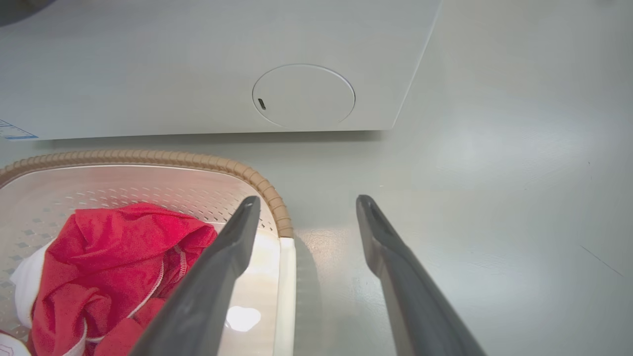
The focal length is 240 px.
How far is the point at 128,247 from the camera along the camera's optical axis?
197mm

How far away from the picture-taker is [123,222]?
0.657ft

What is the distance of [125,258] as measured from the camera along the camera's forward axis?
0.198 m

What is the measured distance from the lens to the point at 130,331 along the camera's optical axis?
0.571ft

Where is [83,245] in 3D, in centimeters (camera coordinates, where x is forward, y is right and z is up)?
(19.3, -19.0, -4.0)

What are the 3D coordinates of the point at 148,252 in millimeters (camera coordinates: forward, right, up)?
(204, -142, -48)

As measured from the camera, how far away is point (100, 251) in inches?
7.48

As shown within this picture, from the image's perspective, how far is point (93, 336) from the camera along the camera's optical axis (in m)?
0.167

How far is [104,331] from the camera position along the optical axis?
173 millimetres

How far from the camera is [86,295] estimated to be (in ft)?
0.539

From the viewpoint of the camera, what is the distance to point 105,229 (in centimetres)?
19.7

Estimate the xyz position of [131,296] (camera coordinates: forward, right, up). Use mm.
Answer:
(199, -154, -84)
